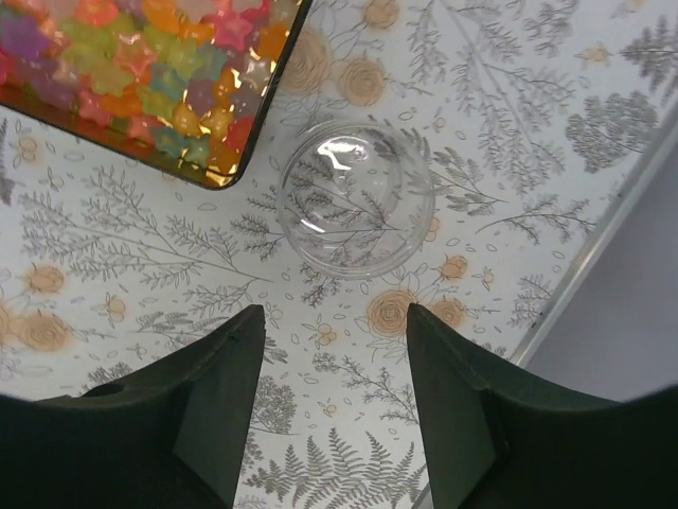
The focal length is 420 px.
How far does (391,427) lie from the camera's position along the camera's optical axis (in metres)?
0.345

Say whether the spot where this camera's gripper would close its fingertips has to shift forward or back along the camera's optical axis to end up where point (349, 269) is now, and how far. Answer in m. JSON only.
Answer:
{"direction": "forward", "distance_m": 0.143}

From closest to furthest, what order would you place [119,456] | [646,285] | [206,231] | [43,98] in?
[119,456], [43,98], [206,231], [646,285]

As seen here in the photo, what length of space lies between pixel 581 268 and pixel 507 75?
16.1 centimetres

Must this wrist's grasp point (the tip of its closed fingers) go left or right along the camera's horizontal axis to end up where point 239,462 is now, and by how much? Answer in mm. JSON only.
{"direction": "left", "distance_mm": 26}

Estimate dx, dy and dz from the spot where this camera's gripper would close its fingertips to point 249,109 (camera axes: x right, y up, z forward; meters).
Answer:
(-0.050, 0.104, 0.086)

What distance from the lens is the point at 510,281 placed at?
1.030 ft

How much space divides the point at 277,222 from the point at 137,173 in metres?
0.089

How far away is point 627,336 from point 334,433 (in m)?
0.236

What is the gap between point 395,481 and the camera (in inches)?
14.42

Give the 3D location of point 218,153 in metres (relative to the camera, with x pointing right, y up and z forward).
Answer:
(-0.070, 0.062, 0.242)

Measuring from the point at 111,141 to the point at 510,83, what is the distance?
237mm

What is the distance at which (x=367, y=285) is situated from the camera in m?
0.298

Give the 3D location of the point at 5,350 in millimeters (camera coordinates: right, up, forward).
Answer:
(-224, -61, 276)

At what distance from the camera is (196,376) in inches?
3.21

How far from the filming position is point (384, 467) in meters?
0.358

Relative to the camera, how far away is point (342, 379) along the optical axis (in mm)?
322

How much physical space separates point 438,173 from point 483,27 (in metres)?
0.091

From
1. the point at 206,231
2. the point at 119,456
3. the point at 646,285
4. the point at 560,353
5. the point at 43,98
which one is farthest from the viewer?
the point at 560,353

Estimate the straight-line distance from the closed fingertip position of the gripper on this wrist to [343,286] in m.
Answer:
0.147

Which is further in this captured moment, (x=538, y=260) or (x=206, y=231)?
(x=538, y=260)

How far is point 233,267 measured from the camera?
0.279m

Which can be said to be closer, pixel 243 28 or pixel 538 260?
pixel 243 28

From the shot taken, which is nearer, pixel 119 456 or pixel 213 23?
pixel 119 456

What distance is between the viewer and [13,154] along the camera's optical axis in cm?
23.8

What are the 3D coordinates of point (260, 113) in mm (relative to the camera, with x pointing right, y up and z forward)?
(-40, 72, 207)

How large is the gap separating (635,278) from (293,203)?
0.867 feet
